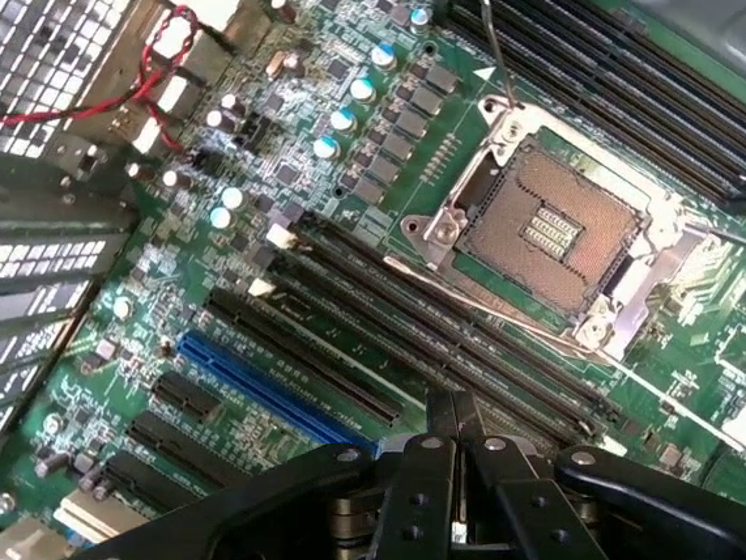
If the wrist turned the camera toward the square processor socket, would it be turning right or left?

right

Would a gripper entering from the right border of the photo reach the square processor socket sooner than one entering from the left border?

yes

